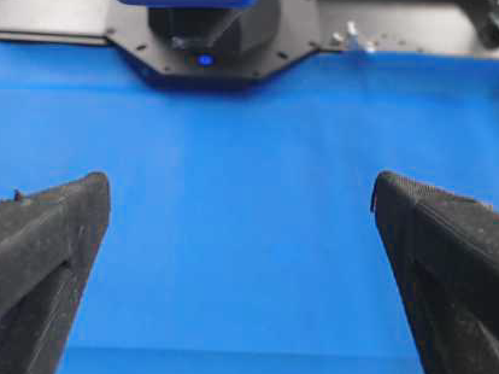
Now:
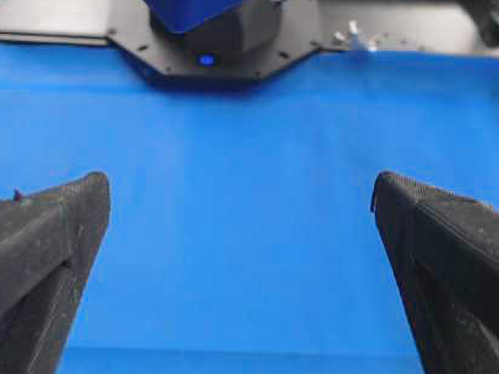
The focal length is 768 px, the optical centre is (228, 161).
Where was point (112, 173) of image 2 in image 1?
[111, 173]
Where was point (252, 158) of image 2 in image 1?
[251, 158]
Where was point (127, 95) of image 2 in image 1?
[125, 95]
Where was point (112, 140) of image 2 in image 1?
[111, 140]
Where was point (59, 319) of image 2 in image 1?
on the gripper
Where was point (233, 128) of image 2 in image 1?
[232, 128]
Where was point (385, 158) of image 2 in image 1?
[383, 158]
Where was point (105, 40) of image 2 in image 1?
[104, 39]
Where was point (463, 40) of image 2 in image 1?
[461, 41]
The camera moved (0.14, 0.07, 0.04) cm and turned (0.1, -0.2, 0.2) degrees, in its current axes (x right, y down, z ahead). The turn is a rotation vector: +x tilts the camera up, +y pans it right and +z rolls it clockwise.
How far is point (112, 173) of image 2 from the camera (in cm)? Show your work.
Match in image 1: (111, 173)
Lens distortion: small
Corrected for the turn = (111, 173) rotated by (-0.1, 0.2, -0.2) degrees = (114, 175)
Disparity in x = 114 − 112 = 2 px, too small to triangulate
Estimated depth ≈ 57.0 cm
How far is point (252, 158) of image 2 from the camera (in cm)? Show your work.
Match in image 1: (251, 158)
Lens distortion: small
Corrected for the turn = (251, 158) rotated by (-0.1, 0.2, -0.2) degrees = (254, 159)
Disparity in x = 254 − 252 = 2 px, too small to triangulate
Estimated depth ≈ 59.1 cm
